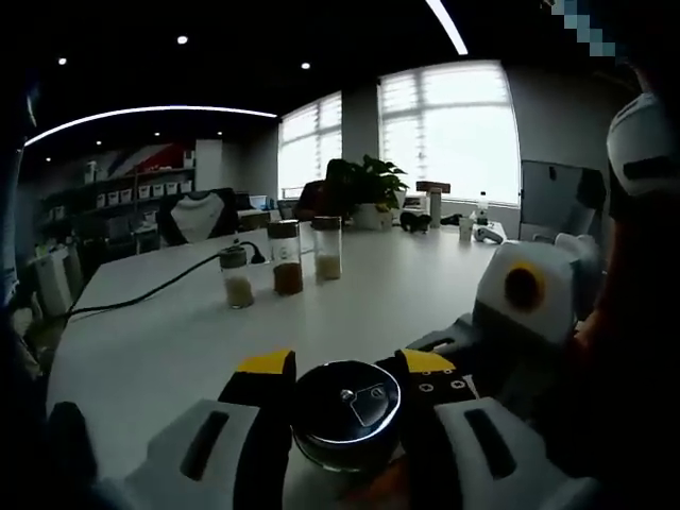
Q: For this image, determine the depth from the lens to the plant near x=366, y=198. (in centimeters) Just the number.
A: 105.0
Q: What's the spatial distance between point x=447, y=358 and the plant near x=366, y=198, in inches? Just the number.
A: 38.9
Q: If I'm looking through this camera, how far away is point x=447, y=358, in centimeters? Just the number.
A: 11.9
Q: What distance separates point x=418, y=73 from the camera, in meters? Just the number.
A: 2.067
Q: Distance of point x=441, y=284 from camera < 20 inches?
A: yes
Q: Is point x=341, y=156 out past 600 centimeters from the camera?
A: no
